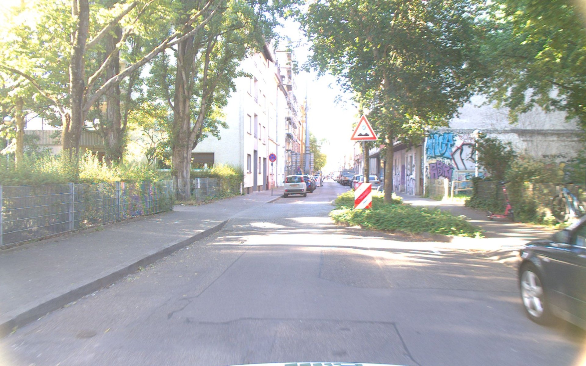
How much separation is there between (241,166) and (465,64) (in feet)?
68.7

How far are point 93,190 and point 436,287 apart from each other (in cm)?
912

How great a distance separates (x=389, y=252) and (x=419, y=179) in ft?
83.7

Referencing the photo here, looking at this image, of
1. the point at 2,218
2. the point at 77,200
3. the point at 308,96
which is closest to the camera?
the point at 2,218

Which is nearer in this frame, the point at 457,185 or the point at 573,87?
the point at 573,87

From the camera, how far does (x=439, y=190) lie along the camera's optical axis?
92.6ft

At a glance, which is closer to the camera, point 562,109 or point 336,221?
point 336,221

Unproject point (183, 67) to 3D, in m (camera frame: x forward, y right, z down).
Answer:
(22.71, -5.28, -4.95)

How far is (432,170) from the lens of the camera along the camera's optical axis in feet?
103

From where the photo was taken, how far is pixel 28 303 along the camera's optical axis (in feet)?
18.9

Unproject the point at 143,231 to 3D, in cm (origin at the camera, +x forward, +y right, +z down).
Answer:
(1268, -397, 125)

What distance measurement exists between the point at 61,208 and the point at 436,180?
22.6 metres

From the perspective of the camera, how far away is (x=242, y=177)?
1322 inches

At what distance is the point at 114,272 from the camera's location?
7.64 metres

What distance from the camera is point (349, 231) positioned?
45.2ft

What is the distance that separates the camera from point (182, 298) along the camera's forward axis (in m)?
6.52

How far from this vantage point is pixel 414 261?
921cm

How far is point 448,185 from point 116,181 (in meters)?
18.3

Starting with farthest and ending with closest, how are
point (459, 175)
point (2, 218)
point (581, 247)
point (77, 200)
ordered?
1. point (459, 175)
2. point (77, 200)
3. point (2, 218)
4. point (581, 247)

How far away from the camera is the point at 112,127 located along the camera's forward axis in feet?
78.7

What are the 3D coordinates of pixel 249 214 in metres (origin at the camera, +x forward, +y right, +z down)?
(18.39, -1.80, 1.24)

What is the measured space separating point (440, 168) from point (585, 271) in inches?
1095

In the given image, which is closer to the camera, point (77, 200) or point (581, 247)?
point (581, 247)
